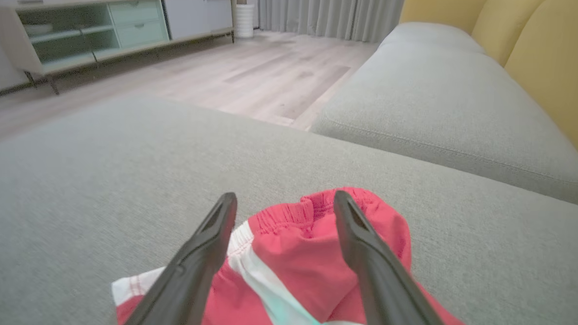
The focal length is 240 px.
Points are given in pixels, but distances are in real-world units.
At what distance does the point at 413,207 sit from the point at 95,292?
0.998ft

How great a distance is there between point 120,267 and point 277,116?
1191 millimetres

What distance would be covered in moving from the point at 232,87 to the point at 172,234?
161.2 cm

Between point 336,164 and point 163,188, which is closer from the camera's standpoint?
point 163,188

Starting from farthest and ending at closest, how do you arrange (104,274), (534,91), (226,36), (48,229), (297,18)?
(297,18)
(226,36)
(534,91)
(48,229)
(104,274)

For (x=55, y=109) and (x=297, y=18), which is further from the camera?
(x=297, y=18)

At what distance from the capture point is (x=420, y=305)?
0.189 ft

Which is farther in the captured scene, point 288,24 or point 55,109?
point 288,24

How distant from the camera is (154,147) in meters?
0.338

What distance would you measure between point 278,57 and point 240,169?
238.6 cm

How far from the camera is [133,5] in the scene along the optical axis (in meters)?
1.788

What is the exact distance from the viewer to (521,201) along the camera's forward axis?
0.952 ft

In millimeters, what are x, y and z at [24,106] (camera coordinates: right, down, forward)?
(-1622, -350, 1372)

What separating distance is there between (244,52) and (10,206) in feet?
8.629

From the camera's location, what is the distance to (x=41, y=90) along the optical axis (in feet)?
5.207

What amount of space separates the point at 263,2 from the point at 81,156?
412.9 cm

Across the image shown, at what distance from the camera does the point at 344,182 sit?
287mm

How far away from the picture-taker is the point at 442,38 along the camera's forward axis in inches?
56.27

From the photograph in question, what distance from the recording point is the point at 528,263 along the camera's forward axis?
20.8 centimetres

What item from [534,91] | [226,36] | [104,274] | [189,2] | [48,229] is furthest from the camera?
[226,36]

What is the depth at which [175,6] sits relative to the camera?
2.097m

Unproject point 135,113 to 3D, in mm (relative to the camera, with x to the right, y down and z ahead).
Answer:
(-289, -92, 447)

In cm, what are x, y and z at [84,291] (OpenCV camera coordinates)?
(-16.4, 10.3, 17.5)
